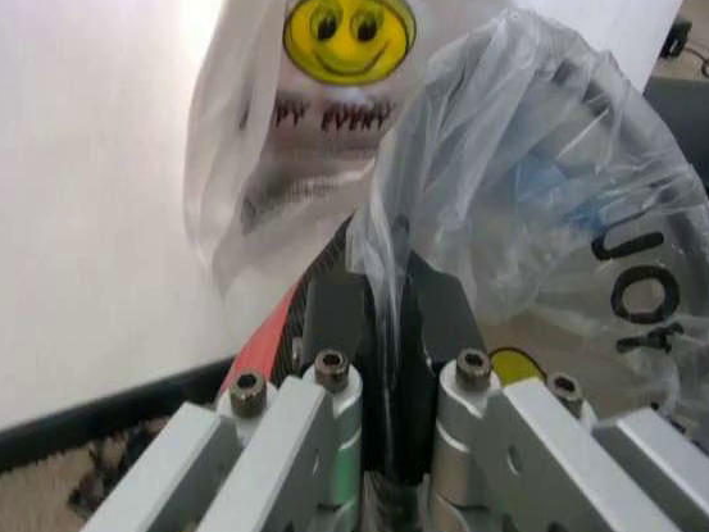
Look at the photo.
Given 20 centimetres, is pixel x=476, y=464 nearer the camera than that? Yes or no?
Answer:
Yes.
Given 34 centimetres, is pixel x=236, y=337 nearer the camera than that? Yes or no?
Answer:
No.
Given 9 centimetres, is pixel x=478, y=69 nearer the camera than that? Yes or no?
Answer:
No.
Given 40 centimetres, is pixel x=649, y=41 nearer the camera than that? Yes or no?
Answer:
No.
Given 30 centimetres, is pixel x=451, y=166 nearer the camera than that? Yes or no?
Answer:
Yes.
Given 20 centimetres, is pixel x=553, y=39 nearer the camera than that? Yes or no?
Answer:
Yes.
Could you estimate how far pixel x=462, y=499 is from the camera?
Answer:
9.2 centimetres.
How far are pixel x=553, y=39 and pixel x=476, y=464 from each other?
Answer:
12.4 centimetres.
